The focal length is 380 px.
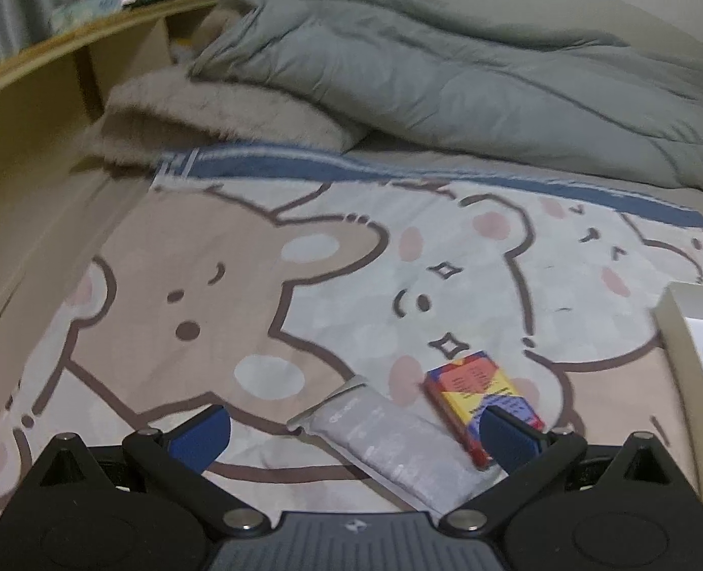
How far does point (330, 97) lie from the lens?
0.561 m

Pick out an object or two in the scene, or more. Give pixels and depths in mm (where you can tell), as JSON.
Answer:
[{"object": "card box", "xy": [483, 407]}, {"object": "silver pouch", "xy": [391, 445], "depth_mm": 247}]

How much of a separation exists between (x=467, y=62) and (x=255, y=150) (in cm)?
45.4

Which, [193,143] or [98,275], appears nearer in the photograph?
[98,275]

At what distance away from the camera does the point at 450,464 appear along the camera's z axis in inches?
9.32

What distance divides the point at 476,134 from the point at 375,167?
196 mm

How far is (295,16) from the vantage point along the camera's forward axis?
0.506m

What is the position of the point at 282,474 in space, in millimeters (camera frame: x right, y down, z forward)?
(-51, 136, 248)

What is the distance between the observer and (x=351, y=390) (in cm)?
28.7

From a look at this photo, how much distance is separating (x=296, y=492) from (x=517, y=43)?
99.6 cm

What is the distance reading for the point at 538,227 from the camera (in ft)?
1.413

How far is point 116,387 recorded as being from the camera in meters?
0.280

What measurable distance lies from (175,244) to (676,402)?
0.586m

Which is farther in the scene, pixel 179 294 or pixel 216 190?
pixel 216 190

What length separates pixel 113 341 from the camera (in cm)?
31.5

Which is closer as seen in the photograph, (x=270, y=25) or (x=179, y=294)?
(x=179, y=294)

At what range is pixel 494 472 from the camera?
238 millimetres

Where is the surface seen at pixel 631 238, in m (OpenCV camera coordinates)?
(0.391, -0.076, 0.424)
